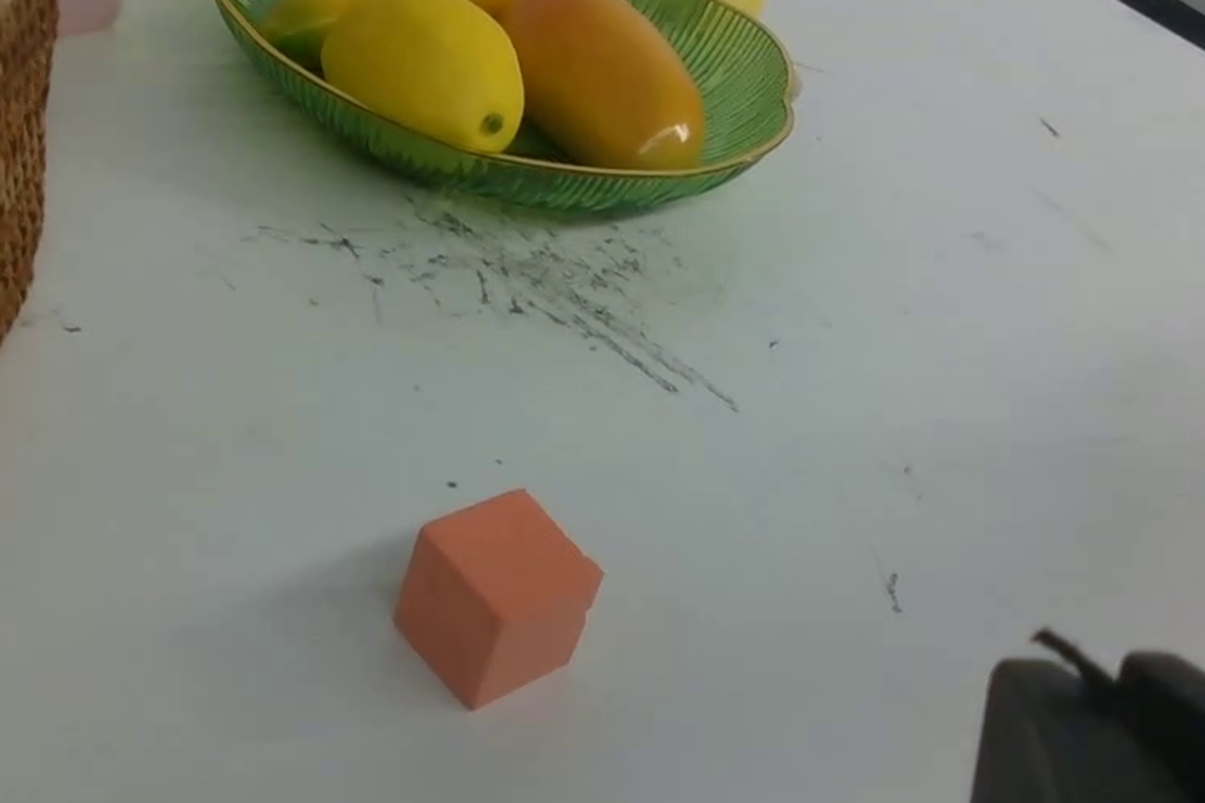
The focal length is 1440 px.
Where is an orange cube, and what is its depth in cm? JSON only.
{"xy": [496, 593], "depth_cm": 34.5}
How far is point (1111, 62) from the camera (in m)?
0.901
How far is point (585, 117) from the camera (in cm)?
54.7
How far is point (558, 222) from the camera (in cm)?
55.8
